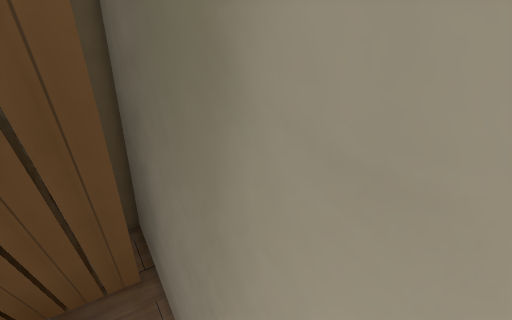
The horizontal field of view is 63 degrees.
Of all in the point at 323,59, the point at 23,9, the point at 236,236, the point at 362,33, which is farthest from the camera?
the point at 23,9

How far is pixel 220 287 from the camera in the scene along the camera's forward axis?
2.008ft

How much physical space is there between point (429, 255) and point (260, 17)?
158 millimetres

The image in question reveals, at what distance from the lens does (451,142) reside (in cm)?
14.7

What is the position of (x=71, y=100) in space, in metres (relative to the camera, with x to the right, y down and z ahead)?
(-0.292, -0.094, 0.664)

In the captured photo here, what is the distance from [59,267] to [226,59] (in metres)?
1.11

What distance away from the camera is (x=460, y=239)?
0.16 metres

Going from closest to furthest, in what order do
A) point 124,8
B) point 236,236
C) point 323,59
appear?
point 323,59 → point 236,236 → point 124,8

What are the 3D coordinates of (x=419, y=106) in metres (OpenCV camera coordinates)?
(0.060, -0.020, 0.155)

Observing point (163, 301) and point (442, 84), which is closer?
point (442, 84)

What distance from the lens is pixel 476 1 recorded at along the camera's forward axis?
0.402 ft

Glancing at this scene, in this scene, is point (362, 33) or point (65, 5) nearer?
point (362, 33)

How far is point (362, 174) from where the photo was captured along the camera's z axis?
0.660 ft

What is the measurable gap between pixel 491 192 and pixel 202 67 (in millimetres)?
281

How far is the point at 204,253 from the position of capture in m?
0.64

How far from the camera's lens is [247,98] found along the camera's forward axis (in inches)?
11.85

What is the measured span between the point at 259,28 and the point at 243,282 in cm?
31.6

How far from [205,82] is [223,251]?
0.766 feet

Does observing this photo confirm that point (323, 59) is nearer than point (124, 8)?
Yes

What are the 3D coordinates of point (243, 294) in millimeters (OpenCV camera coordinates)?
(-15, 159, 496)

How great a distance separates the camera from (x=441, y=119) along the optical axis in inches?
5.81

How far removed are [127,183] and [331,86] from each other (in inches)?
54.81

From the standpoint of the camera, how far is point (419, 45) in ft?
0.48
